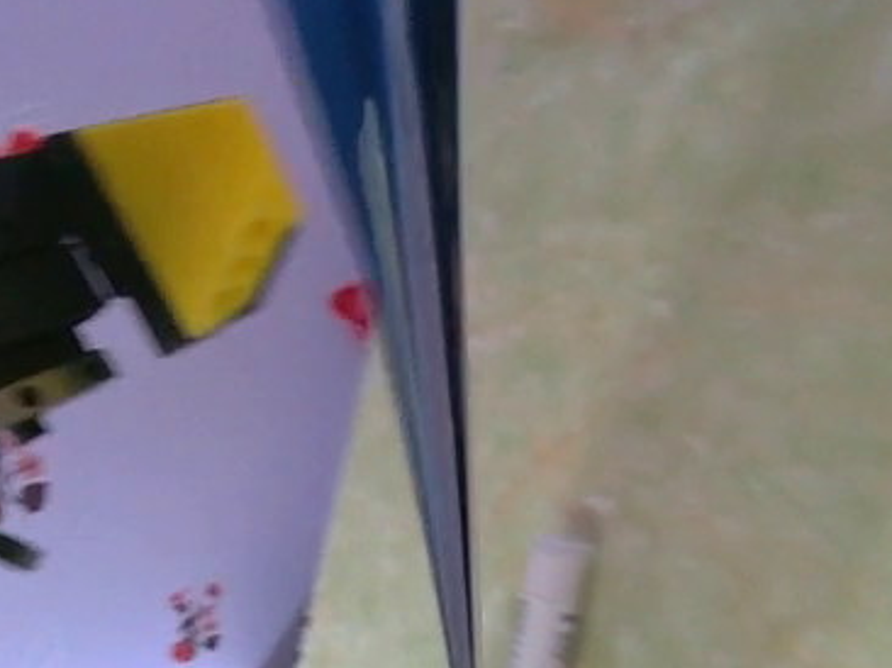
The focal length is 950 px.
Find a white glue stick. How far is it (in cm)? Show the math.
Position in the image: (559, 559)
Edges: (519, 625), (576, 637)
Apparent size = √((576 - 519)² + (637 - 625)²) = 58 px
Physical size ≈ 2.5 cm
Distance from the camera = focal length × physical size / apparent size = 950 × 2.5 / 58 = 40.9 cm
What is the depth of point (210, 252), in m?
0.228
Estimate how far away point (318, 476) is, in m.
0.780
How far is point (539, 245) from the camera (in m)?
0.487
